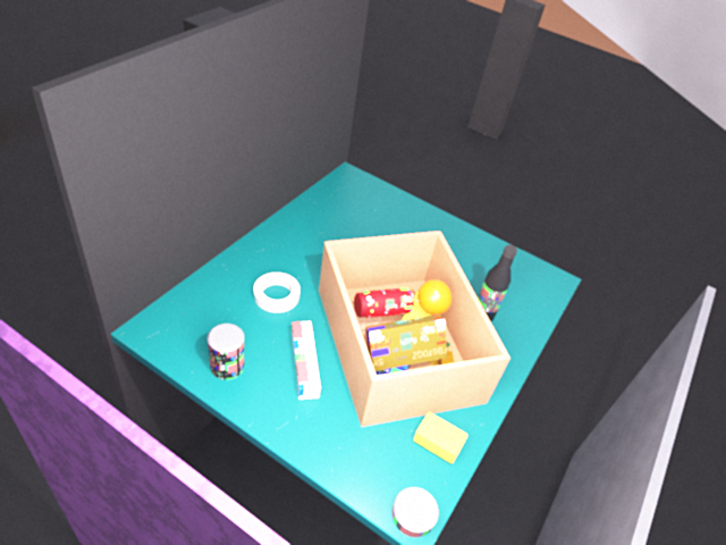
[request] Which of the two, the spot at pixel 429,266 or the sponge at 440,438, is further from the camera?
[reply] The spot at pixel 429,266.
[request] Which of the two, the spot at pixel 352,199 or the spot at pixel 343,326, is further from the camera?
[reply] The spot at pixel 352,199.
[request] The can at 226,351 is how far from the camera?
[reply] 1.20 m.
